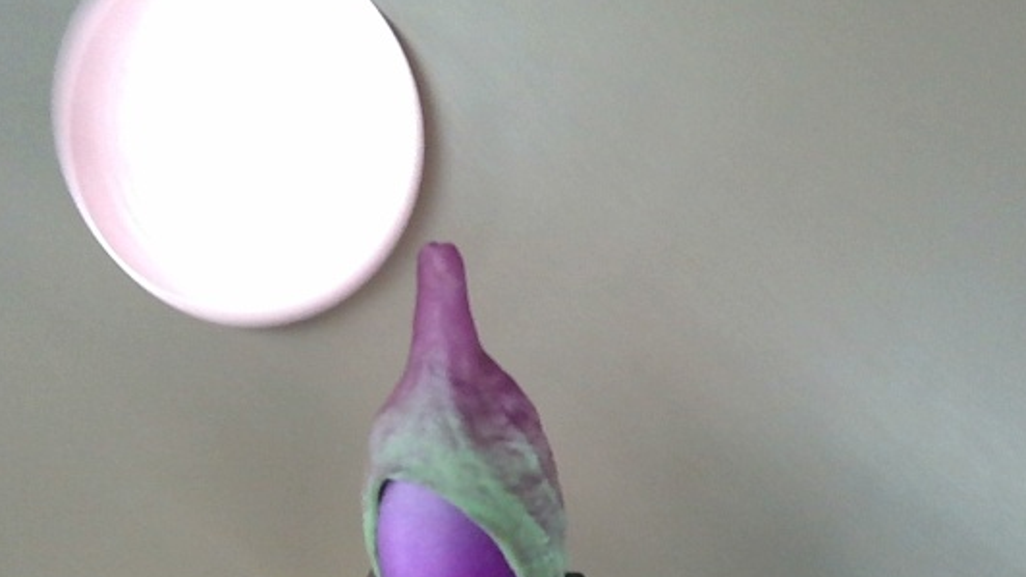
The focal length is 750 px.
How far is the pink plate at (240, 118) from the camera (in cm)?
40.7
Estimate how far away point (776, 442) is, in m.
0.415
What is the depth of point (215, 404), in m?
0.446
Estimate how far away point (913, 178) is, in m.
0.385
